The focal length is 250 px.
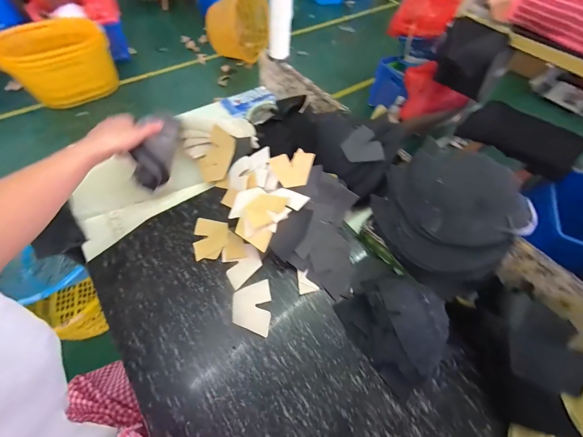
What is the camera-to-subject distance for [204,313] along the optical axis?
37.4 cm

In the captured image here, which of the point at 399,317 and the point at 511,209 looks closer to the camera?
the point at 399,317

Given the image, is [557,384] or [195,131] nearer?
[557,384]

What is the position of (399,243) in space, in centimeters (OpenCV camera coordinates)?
(16.9, 4.0, 39.6)

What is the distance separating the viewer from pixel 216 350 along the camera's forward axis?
1.136 feet

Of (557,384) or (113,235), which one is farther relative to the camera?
(113,235)

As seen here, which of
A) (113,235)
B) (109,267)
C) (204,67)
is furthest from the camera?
(204,67)

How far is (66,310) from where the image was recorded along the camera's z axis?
106.7 centimetres

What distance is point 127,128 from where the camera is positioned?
1.430 ft

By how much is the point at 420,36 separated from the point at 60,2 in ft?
8.275

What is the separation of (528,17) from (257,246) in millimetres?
1377

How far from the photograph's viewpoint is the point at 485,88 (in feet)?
4.376

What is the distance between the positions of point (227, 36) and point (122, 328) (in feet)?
7.886

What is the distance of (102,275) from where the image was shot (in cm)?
39.3

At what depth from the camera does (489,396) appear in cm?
32.2

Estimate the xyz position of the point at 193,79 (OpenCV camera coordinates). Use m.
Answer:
(-0.764, -1.087, 1.972)

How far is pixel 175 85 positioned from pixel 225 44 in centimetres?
57.2

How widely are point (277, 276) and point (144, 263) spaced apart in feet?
0.718

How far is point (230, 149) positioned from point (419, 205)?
359mm

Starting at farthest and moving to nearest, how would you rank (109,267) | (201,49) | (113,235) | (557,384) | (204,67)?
(201,49) → (204,67) → (113,235) → (109,267) → (557,384)

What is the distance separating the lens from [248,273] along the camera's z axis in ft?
1.322

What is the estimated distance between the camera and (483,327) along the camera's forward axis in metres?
0.338

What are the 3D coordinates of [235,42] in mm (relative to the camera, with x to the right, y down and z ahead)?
(-475, -1477, 2123)
